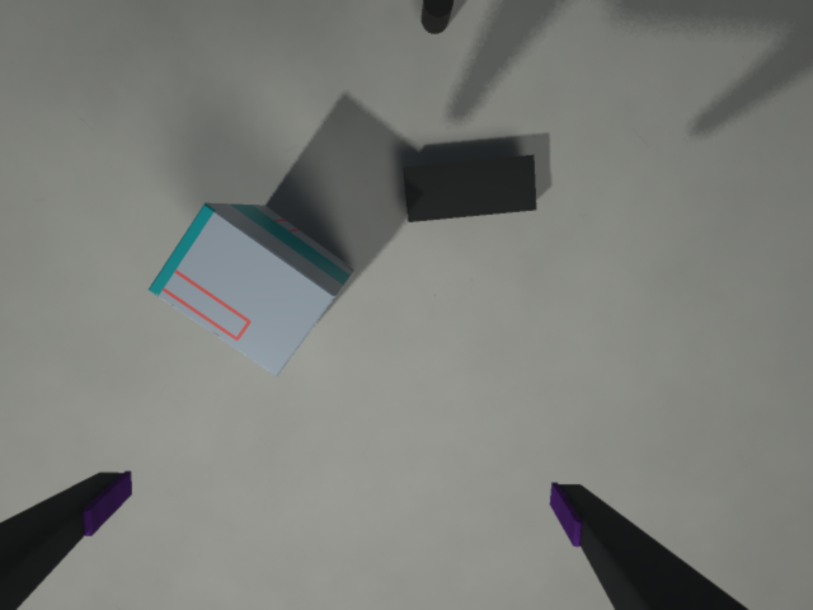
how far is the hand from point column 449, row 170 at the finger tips approximately 0.190 metres
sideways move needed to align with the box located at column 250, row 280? left by 0.046 metres
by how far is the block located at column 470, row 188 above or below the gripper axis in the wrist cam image up by 0.087 metres
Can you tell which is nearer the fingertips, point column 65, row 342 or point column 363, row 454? point column 363, row 454
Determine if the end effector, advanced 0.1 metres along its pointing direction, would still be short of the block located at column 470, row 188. yes
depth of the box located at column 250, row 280 approximately 0.210 metres
